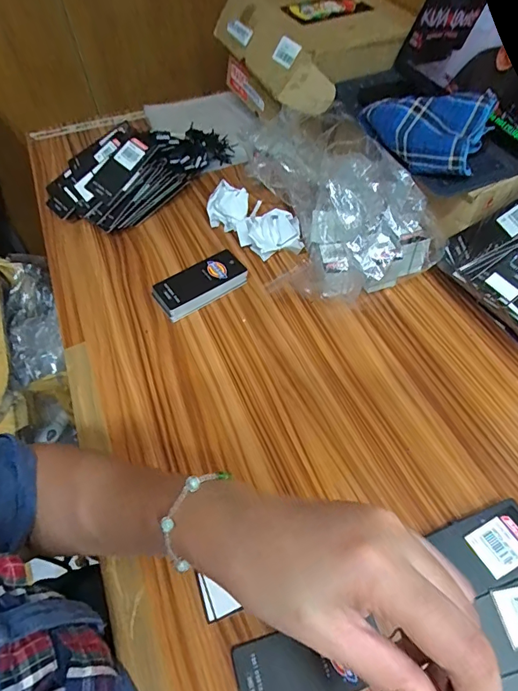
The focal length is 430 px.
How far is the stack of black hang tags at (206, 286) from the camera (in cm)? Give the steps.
Endpoints: (160, 306), (241, 262)
Actual size ≈ 11.3 cm
Size in pixels = sqrt((241 - 160)^2 + (306 - 262)^2) = 92 px
Distance from the camera = focal length * actual size / size in pixels = 430 * 11.3 / 92 = 52.8 cm
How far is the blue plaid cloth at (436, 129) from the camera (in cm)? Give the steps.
Endpoints: (359, 116), (494, 111)
Actual size ≈ 14.9 cm
Size in pixels = sqrt((494 - 359)^2 + (116 - 111)^2) = 135 px
Distance from the camera = focal length * actual size / size in pixels = 430 * 14.9 / 135 = 47.5 cm
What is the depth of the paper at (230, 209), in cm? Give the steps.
Endpoints: (226, 180), (226, 232)
Actual size ≈ 7.0 cm
Size in pixels = 232 - 180 = 52 px
Distance from the camera = focal length * actual size / size in pixels = 430 * 7.0 / 52 = 57.9 cm
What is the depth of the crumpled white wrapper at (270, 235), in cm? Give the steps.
Endpoints: (236, 231), (300, 231)
Actual size ≈ 8.3 cm
Size in pixels = 300 - 236 = 64 px
Distance from the camera = focal length * actual size / size in pixels = 430 * 8.3 / 64 = 55.8 cm
